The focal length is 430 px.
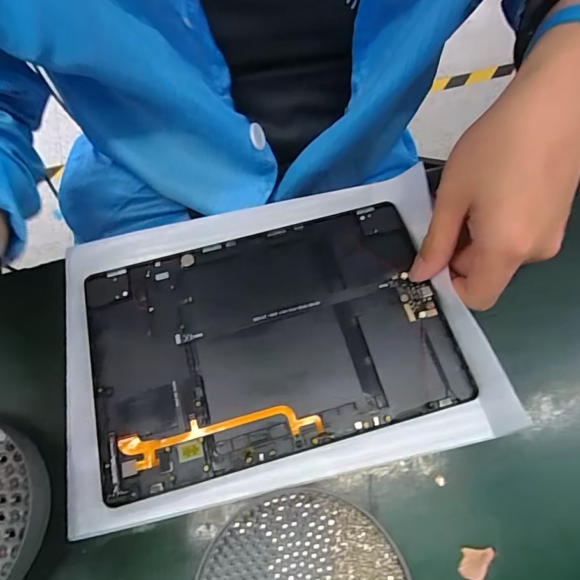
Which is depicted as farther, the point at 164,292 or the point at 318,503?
the point at 164,292

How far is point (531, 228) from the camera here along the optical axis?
23.8 cm

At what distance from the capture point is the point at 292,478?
253mm

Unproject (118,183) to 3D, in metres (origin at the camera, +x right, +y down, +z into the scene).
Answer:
(-0.167, -0.104, 0.416)

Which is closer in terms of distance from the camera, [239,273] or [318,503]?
[318,503]

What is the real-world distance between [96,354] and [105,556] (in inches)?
4.71

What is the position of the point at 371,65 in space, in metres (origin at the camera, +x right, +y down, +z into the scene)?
(0.060, -0.166, 0.316)

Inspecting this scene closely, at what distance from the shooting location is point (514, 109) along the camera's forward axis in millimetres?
239

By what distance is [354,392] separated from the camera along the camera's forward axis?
0.27 meters

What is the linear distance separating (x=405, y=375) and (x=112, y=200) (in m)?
0.32

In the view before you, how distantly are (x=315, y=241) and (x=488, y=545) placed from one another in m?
0.22

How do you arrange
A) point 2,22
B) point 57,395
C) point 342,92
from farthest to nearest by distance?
point 342,92 → point 57,395 → point 2,22

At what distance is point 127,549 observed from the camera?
0.25 m

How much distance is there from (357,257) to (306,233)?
4.3cm

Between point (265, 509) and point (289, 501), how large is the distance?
15 millimetres

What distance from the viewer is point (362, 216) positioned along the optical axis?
0.33 metres

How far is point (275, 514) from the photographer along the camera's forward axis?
243 mm

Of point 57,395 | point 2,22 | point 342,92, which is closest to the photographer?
point 2,22

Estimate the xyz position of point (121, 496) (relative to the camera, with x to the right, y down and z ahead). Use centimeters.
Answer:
(-9.9, 12.1, 25.0)

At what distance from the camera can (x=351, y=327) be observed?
29.2cm

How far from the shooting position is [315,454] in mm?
259

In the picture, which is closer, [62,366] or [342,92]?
[62,366]
